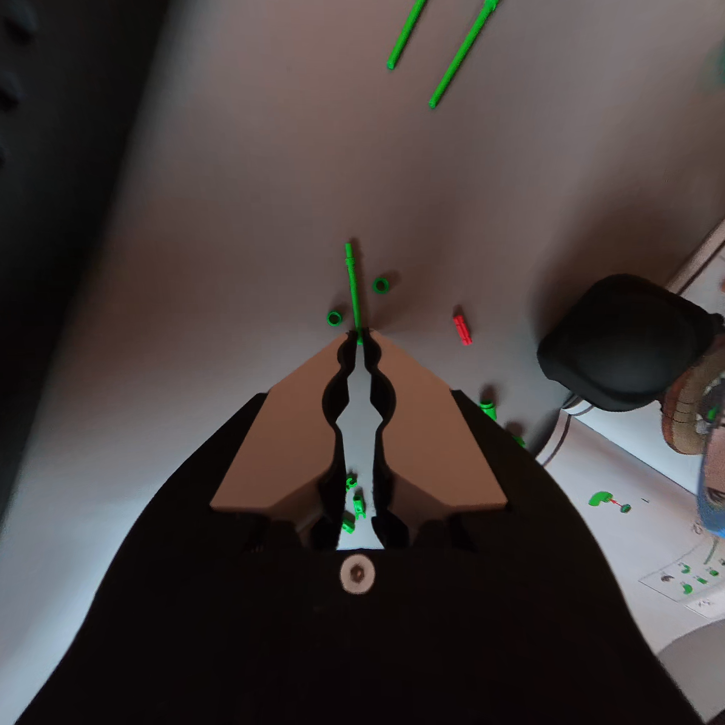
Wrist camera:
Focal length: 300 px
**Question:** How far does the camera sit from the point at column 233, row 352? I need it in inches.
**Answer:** Its depth is about 6.2 inches.

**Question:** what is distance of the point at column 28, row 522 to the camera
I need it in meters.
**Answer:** Roughly 0.182 meters from the viewpoint.

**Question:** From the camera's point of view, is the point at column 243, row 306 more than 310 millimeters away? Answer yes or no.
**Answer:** no

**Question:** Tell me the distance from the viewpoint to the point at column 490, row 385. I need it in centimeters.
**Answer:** It's roughly 16.2 centimeters from the lens.

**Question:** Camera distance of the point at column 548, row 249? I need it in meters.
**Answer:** It's roughly 0.144 meters from the lens.

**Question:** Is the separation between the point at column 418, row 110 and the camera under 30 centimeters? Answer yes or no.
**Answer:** yes

